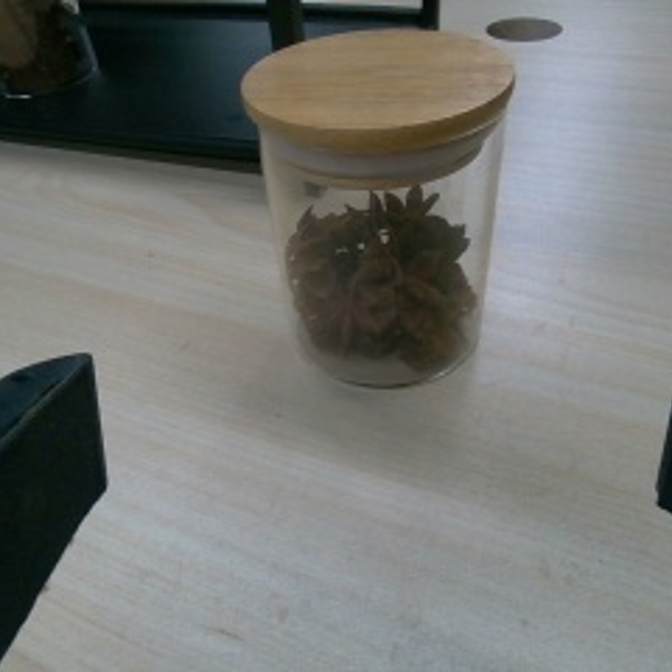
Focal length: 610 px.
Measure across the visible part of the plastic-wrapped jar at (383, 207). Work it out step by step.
True span ~ 5.9 cm
Edge pixels: (276, 229), (495, 185)
Span in the image = sqrt((495 - 276)**2 + (229 - 185)**2) = 223 px
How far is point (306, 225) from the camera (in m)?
0.157
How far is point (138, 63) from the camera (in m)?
0.390
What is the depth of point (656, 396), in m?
0.178
